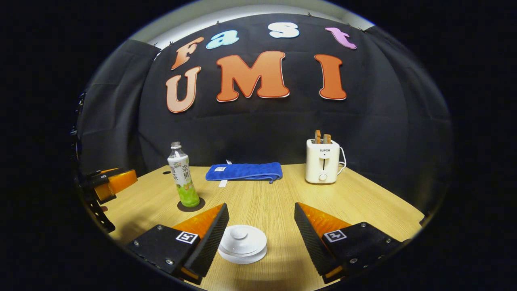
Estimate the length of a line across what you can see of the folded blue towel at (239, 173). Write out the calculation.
Actual span ~ 34.6 cm
Endpoints: (205, 174), (282, 172)
Span in the image = sqrt((282 - 205)**2 + (174 - 172)**2) = 77 px
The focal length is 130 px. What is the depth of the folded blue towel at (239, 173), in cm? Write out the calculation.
Depth = focal length * actual span / span in the image = 130 * 34.6 / 77 = 58.4 cm
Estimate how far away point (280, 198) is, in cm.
37.5
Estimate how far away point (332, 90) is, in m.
0.521
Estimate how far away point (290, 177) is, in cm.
54.1
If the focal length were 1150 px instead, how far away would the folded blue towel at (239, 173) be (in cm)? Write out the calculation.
Depth = focal length * actual span / span in the image = 1150 * 34.6 / 77 = 516.8 cm
